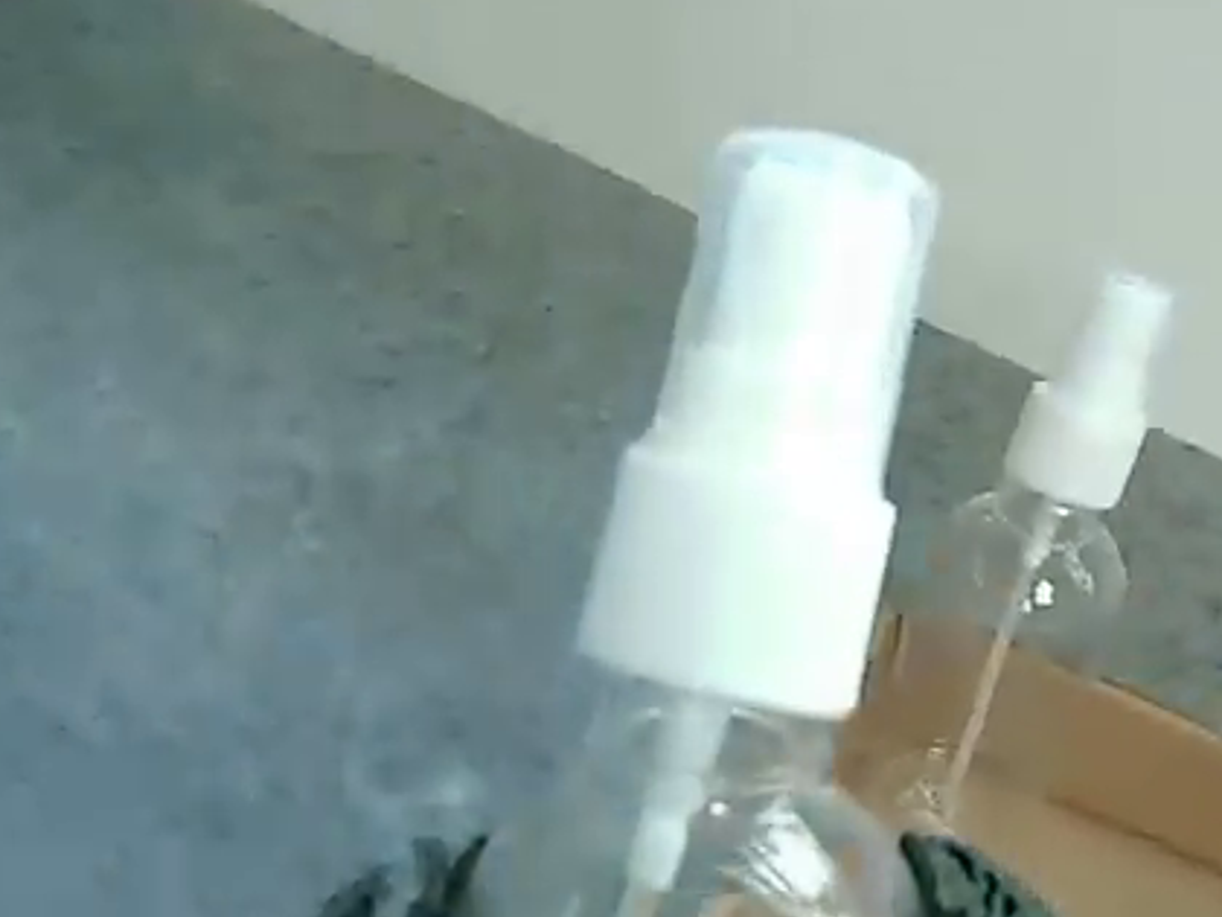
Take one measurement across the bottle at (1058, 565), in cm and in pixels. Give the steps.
Real size ~ 3.9 cm
Edge pixels: (948, 518), (1124, 594)
Apparent size = sqrt((1124 - 948)**2 + (594 - 518)**2) = 192 px
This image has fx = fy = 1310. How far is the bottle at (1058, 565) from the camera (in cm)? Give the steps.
Depth = focal length * real size / apparent size = 1310 * 3.9 / 192 = 26.6 cm
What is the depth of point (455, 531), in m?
0.372
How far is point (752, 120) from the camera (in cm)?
47.8
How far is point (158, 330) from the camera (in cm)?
42.0
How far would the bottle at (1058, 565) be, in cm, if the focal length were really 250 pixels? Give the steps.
Depth = focal length * real size / apparent size = 250 * 3.9 / 192 = 5.1 cm
